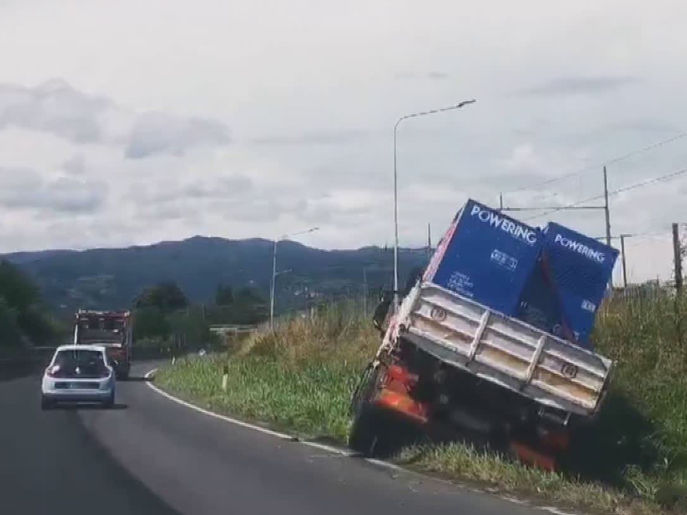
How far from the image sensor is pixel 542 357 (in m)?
17.0

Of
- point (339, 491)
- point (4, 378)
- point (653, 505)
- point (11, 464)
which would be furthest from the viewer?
point (4, 378)

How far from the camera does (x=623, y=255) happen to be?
31.7 metres

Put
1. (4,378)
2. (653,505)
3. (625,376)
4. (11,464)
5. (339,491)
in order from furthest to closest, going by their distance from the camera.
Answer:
(4,378) → (625,376) → (11,464) → (339,491) → (653,505)

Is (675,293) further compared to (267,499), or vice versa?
(675,293)

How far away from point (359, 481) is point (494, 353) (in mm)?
2330

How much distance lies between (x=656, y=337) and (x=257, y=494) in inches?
474

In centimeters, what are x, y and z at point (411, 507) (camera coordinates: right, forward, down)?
(72, 1462, 266)

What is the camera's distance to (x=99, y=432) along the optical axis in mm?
26633

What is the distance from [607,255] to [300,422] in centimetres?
991

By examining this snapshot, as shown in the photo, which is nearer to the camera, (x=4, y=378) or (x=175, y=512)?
(x=175, y=512)

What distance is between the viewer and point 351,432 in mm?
20708

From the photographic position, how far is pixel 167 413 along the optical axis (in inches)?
1315

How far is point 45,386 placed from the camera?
1392 inches

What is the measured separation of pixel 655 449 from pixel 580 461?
1105mm

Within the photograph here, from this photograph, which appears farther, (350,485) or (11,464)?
(11,464)

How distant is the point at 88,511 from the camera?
570 inches

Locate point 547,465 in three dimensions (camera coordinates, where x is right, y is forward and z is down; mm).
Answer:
(2624, 17636, 2682)

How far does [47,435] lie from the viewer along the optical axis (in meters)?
25.5

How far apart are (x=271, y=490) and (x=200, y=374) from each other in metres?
33.9

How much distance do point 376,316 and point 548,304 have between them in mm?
3734

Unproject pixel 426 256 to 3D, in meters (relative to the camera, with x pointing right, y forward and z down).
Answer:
(2.63, 43.71, -0.04)

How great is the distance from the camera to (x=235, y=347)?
6737cm
